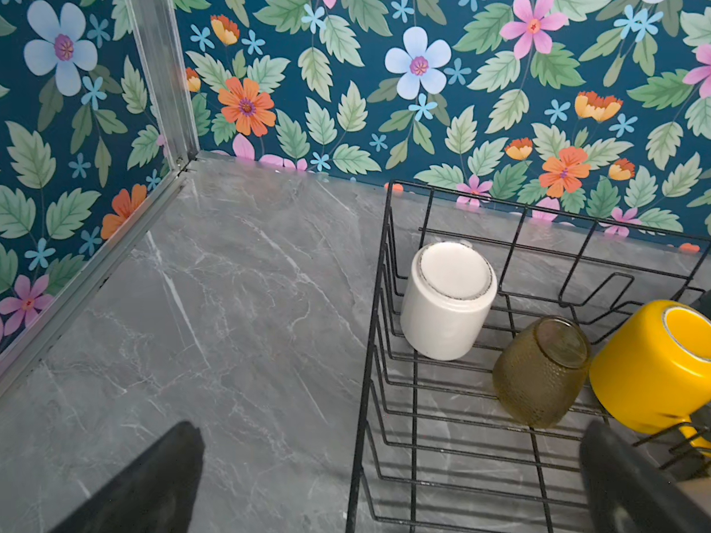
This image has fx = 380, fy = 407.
**Question:** So is the matte cream mug at pixel [455, 281] left of the fingers, or right of them? Tell me briefly.
**Answer:** Should be right.

**Question:** So is the dish rack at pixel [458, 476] left of the fingers, or right of them? Tell me briefly.
**Answer:** Should be right.

**Question:** So is the glossy yellow mug at pixel [664, 367] left of the fingers, or right of them? Tell me briefly.
**Answer:** Should be right.

**Question:** image from the wrist: is it up or down to get on the dish rack
Tell me briefly.
**Answer:** In the picture, down.

**Question:** Approach-axis distance from fingertips to the matte cream mug at pixel [455, 281], please. Report lengths in metres. Tell me briefly.
**Answer:** 0.229 m more.

**Question:** Let me know the depth of the glossy yellow mug at pixel [664, 367]. Report lengths in metres. Tell me briefly.
**Answer:** 0.314 m or so.

